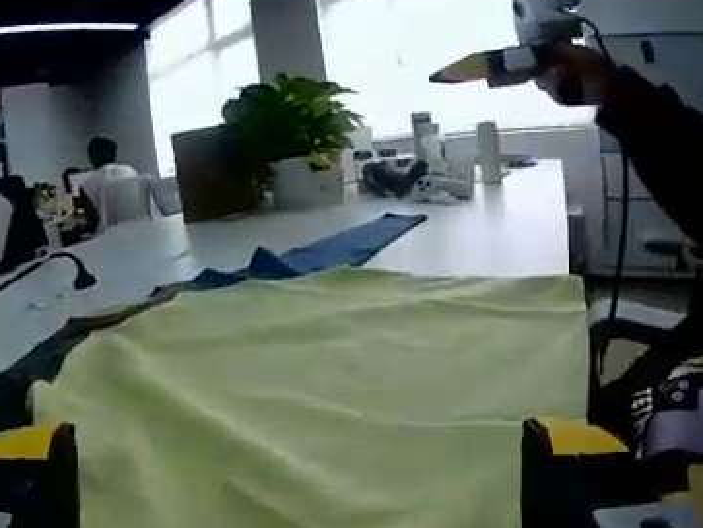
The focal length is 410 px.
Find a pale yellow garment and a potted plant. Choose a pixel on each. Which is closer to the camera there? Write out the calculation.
Pale yellow garment: at (300, 445), depth: about 18.2 cm
Potted plant: at (292, 125), depth: about 100.1 cm
Comparison: 18.2 < 100.1
Closer: pale yellow garment
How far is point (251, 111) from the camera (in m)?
1.021
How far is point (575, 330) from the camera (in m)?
0.231
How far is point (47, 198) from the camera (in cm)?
270.3
